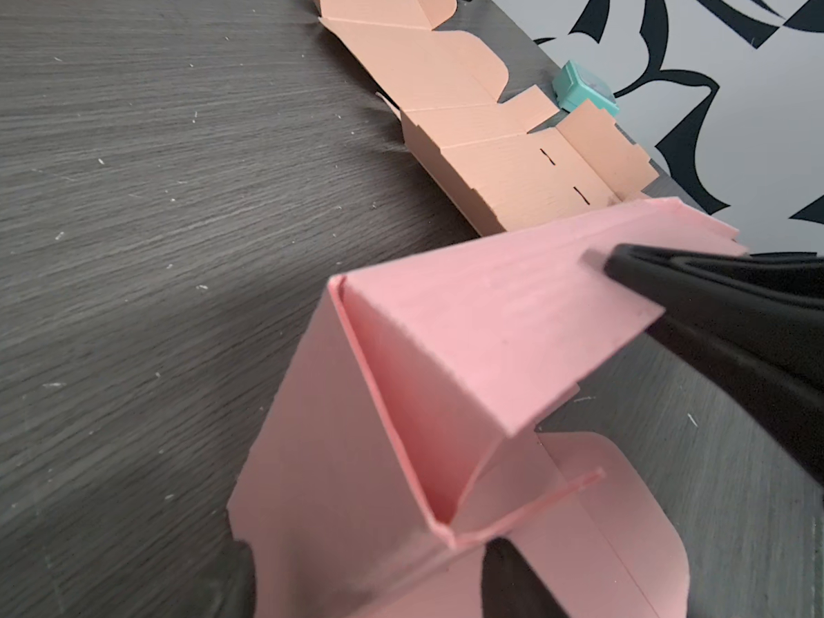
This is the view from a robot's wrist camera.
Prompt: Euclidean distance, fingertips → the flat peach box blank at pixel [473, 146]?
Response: About 12.8 in.

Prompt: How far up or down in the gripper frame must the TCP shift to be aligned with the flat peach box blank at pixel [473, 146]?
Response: Up by 1.1 in.

